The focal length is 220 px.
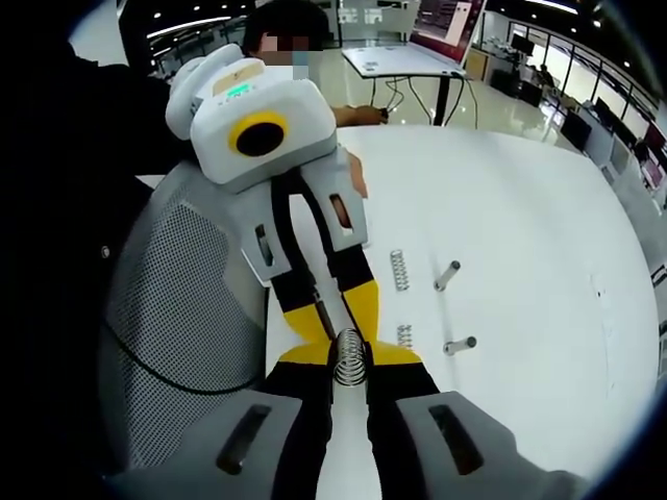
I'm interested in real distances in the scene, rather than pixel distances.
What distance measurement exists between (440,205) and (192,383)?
0.407 metres

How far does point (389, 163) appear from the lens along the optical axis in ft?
1.281

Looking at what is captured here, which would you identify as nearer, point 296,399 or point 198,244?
point 296,399

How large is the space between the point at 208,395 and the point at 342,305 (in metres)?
0.189

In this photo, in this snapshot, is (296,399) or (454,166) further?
(454,166)

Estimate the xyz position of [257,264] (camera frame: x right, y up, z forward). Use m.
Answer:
(-0.050, -0.009, 0.126)

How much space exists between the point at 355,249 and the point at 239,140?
0.085 metres

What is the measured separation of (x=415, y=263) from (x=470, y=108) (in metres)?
2.925

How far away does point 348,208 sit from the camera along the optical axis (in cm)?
12.9

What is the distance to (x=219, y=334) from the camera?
20.6cm

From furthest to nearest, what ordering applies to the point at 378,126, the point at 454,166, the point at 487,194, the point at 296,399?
the point at 378,126
the point at 454,166
the point at 487,194
the point at 296,399

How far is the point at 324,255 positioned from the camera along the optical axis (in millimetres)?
298

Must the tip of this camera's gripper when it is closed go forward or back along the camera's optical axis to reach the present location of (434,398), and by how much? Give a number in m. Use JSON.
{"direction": "back", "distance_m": 0.071}

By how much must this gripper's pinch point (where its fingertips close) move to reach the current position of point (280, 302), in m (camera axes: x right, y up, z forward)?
(-0.040, 0.030, 0.000)

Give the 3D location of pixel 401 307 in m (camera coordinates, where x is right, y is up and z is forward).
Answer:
(0.072, -0.070, 0.249)

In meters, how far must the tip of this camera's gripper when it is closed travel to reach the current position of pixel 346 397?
0.124

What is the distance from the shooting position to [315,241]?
0.313 meters

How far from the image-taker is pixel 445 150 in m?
0.405

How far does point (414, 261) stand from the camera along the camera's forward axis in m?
0.279

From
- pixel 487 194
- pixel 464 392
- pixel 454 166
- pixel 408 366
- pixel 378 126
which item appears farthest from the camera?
pixel 378 126

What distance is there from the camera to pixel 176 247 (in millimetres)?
186

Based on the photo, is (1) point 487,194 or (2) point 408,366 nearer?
(2) point 408,366

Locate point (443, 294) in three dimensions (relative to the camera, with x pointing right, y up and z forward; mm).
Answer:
(128, -57, 251)

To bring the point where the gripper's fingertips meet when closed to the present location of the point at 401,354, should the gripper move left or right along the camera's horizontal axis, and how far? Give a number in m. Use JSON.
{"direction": "right", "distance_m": 0.024}

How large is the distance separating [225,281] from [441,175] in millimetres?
389

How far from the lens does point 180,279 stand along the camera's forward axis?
18.3 centimetres

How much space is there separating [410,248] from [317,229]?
135mm
